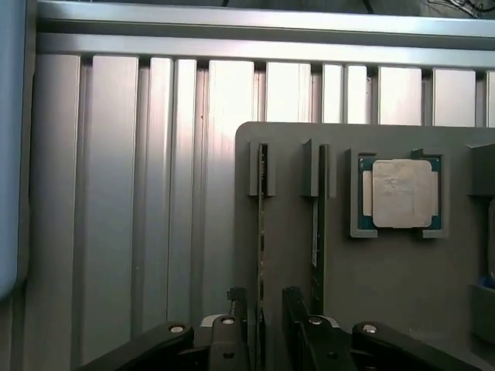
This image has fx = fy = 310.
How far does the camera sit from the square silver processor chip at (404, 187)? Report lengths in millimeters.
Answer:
191
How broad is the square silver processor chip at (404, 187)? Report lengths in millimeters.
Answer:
43
